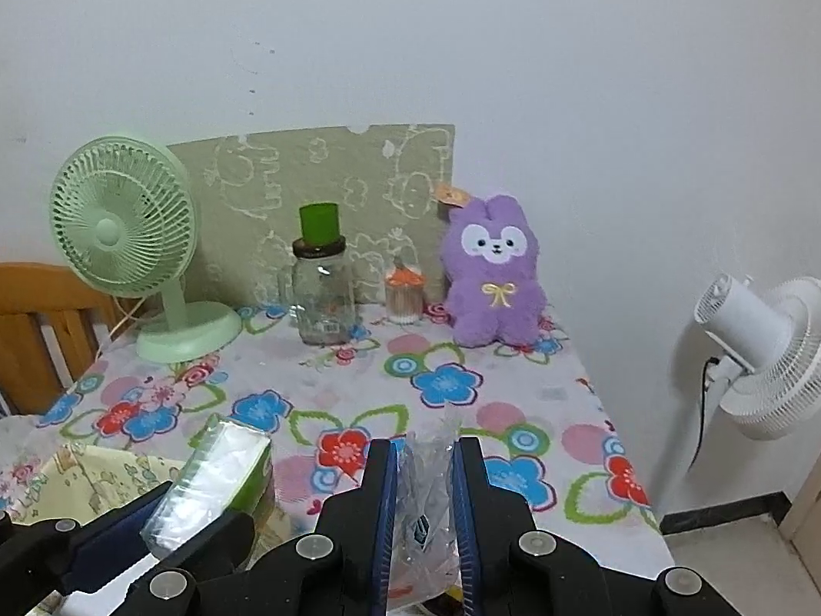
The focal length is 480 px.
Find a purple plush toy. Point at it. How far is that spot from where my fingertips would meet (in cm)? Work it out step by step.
Where the fingertips would meet: at (426, 464), depth ≈ 12.9 cm
Purple plush toy: at (496, 298), depth ≈ 61.3 cm
Forward = object depth - fingertip depth = 61.3 - 12.9 = 48.4 cm
Right of the fingertips ≈ 9.6 cm
Down from the fingertips ≈ -8.3 cm
Straight-line distance = sqrt(forward^2 + right^2 + down^2) = sqrt(48.4^2 + 9.6^2 + (-8.3)^2) = 50.0 cm
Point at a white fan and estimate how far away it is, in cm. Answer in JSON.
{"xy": [786, 343], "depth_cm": 58.0}
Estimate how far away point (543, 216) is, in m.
0.706
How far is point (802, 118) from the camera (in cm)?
59.6
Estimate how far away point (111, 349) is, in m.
0.634
